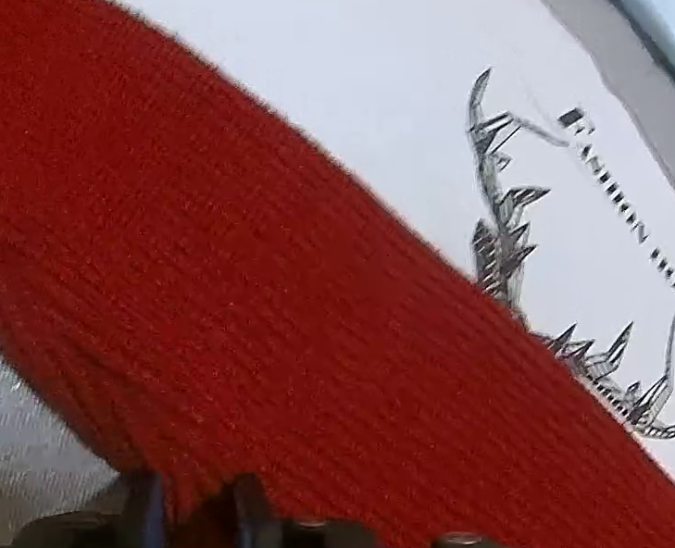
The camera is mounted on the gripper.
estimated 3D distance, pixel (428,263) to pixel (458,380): 3.6 cm
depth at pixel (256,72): 23.4 cm
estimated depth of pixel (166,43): 19.6 cm
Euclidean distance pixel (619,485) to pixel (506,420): 5.4 cm
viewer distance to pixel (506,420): 19.8 cm
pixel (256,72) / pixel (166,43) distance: 4.4 cm
